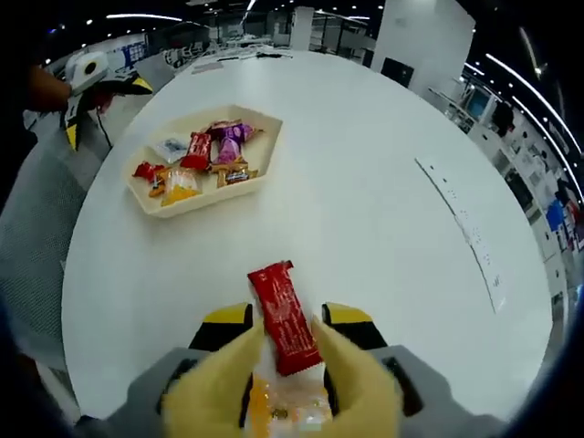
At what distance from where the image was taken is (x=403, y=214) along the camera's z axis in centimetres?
20.2

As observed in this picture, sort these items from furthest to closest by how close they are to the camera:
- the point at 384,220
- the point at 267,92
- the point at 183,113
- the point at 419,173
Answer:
1. the point at 267,92
2. the point at 183,113
3. the point at 419,173
4. the point at 384,220

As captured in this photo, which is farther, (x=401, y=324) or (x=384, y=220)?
(x=384, y=220)

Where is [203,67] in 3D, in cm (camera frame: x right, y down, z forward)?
(-40.3, -72.1, 61.9)

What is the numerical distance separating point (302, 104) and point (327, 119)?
0.259 ft

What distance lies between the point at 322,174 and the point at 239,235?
0.401 feet

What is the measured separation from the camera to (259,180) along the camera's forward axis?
6.65 inches

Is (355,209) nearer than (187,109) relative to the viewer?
Yes

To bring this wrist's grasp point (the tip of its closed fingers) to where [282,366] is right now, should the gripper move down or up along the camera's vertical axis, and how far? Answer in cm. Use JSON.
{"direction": "down", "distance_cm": 4.6}

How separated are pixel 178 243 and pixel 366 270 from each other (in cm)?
17.8

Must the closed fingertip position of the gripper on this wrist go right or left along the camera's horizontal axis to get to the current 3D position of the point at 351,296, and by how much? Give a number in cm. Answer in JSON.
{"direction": "right", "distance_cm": 4.2}

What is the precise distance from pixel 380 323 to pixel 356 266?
0.186 feet

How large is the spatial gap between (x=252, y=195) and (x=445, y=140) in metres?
0.547

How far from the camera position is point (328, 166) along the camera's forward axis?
236 mm

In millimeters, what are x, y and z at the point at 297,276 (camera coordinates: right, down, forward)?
(7, 45, 155)

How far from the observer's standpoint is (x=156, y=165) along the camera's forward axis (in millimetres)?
199

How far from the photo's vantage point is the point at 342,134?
287 millimetres

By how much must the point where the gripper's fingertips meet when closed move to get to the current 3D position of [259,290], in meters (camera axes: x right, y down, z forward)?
(-0.033, -0.003, 0.010)

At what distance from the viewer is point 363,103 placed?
40.3cm

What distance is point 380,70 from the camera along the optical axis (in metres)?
2.049

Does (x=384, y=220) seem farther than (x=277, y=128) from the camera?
No

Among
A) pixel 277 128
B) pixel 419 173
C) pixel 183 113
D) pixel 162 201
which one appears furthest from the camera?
pixel 183 113

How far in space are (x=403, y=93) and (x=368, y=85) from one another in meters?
0.231

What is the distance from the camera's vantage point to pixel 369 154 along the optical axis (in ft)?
0.862

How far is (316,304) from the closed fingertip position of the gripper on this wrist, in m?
0.021

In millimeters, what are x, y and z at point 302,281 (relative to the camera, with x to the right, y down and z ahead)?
(11, 49, 153)

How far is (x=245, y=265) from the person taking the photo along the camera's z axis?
15.7cm
